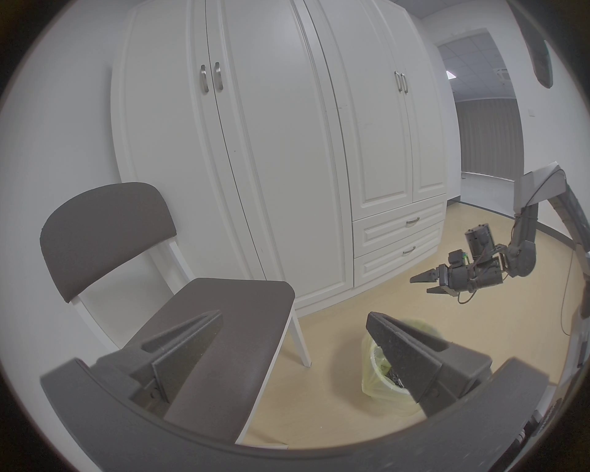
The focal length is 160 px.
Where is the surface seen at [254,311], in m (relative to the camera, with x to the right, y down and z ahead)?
(-0.086, 0.160, 0.314)

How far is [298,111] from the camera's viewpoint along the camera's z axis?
0.445 meters

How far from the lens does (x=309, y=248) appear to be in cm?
63.1

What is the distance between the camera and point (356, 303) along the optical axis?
78.3 cm

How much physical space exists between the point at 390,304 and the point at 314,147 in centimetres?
80.9

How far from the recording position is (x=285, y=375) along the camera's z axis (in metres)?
0.501

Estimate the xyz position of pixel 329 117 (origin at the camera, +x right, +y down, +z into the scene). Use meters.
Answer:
(0.119, -0.416, 0.473)

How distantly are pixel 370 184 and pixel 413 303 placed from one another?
2.090 ft

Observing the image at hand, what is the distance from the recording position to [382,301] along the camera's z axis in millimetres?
744

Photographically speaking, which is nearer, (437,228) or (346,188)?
(346,188)

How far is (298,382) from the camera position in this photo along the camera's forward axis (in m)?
0.472

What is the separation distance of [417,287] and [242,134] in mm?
1106

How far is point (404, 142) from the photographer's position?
582mm

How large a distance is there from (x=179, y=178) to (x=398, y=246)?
40.37 inches

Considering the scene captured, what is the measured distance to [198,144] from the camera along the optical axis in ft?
1.320

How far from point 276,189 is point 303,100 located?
1.059 feet

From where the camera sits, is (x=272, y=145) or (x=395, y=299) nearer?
(x=272, y=145)

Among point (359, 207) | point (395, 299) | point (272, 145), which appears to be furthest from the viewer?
point (395, 299)

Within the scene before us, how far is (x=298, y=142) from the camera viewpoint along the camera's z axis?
48.2cm

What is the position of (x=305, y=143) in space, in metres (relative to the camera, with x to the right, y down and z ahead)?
(0.036, -0.309, 0.490)

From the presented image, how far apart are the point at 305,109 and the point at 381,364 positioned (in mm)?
805

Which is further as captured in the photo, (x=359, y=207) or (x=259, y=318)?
(x=359, y=207)

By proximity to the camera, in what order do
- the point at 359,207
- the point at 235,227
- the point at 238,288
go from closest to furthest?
the point at 238,288 < the point at 235,227 < the point at 359,207
